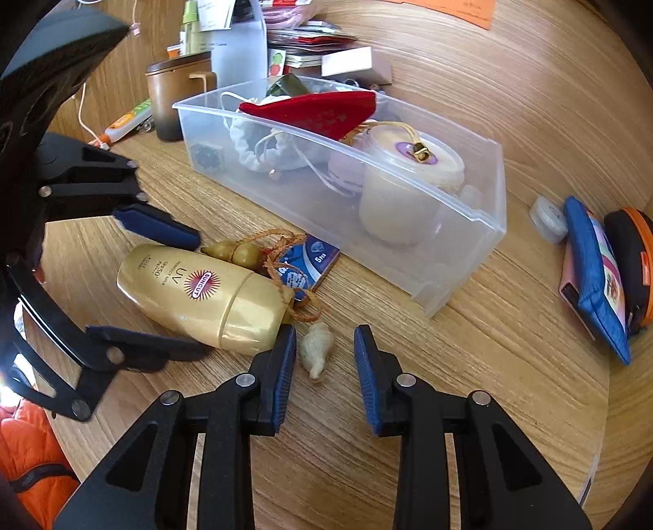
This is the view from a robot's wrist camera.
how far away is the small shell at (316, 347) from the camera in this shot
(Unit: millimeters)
121 millimeters.

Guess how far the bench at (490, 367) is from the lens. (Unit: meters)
0.13 meters.

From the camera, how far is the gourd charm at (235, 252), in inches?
5 inches.

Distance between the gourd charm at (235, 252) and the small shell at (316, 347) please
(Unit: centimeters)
7 centimeters.

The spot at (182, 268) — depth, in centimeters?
12 centimeters.

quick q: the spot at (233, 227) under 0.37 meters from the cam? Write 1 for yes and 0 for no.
1

